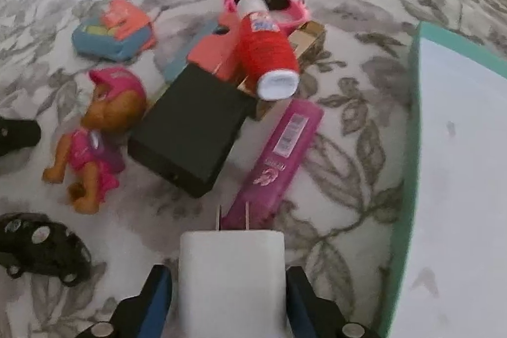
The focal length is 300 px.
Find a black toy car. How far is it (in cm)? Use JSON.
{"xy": [35, 247], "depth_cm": 11.6}
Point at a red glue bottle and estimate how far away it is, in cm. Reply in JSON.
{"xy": [266, 43], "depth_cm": 13.5}
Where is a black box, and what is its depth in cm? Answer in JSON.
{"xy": [190, 136], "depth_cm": 12.7}
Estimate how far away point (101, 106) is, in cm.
14.7
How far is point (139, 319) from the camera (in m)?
0.082
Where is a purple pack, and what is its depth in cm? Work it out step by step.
Position in the image: (283, 156)
Edge pixels: (257, 159), (292, 180)
Size in pixels = √((292 − 257)² + (180 − 159)²) = 41 px
Real size ≈ 1.9 cm
Distance from the camera = focal length × real size ÷ size in pixels = 300 × 1.9 ÷ 41 = 13.9 cm
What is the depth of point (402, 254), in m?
0.103
